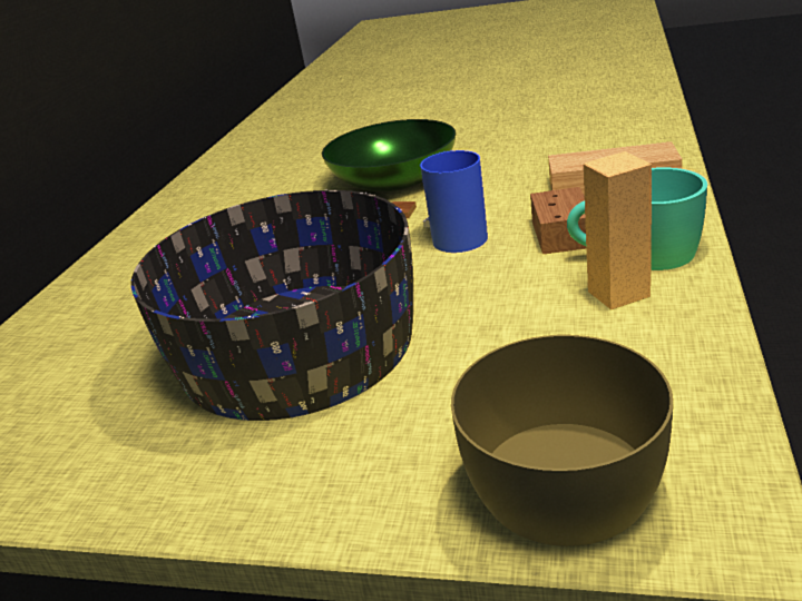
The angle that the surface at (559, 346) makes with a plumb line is 1°.
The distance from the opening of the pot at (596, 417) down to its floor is 6 cm.
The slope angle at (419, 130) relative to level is 67°.
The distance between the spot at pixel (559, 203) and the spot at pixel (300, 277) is 25 cm.
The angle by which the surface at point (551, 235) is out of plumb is 0°.
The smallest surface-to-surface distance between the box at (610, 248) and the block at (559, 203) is 7 cm.
